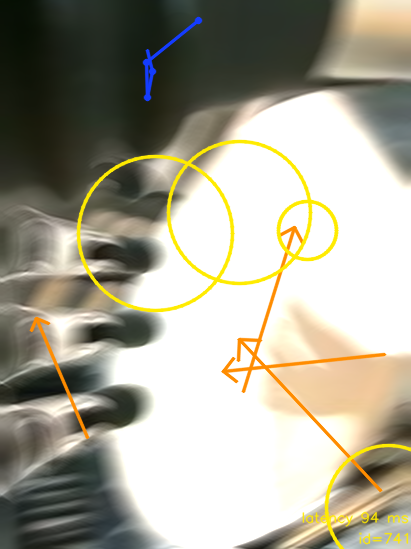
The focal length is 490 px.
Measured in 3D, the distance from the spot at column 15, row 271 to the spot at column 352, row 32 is 4 inches.
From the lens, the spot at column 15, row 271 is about 5 inches away.
